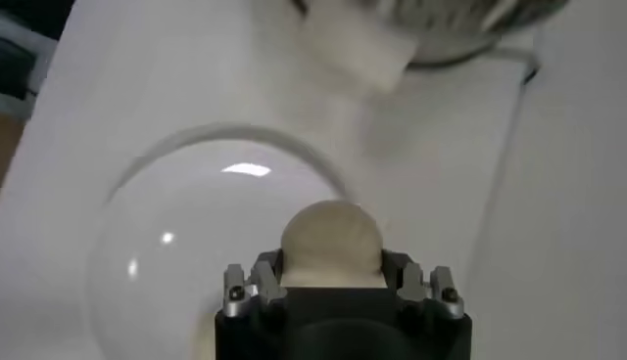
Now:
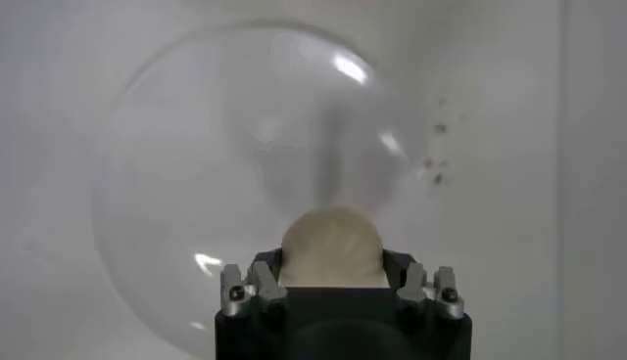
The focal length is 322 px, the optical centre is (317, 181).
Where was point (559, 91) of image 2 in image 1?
[468, 244]
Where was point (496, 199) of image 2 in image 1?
hidden
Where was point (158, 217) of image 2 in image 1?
[134, 266]
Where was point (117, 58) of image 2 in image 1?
[140, 131]
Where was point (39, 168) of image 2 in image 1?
[48, 202]
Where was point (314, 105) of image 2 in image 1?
[284, 211]
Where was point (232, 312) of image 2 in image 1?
on the gripper
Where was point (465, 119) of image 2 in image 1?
[394, 248]
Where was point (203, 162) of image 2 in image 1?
[184, 232]
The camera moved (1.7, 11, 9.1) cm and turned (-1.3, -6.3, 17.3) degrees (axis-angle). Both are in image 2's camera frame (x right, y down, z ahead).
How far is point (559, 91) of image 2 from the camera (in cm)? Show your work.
Same point in image 1: (468, 244)
Lens distortion: small
With the camera's turn undone = (468, 244) rotated by (1.3, 6.3, -17.3) degrees = (525, 184)
Shift in y = 184 - 91 = 93 px
Pixels from centre = 184 - 181 = 3 px
Depth = (focal length × move down - pixels from centre × move ahead) / shift = (322 × 11 - 3 × 9.1) / 93 = (3542 - 27.3) / 93 = 3514.7 / 93 = 37.8 cm
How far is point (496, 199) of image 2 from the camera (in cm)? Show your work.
Same point in image 1: hidden, so can't triangulate
Depth by eye ≈ 35.7 cm
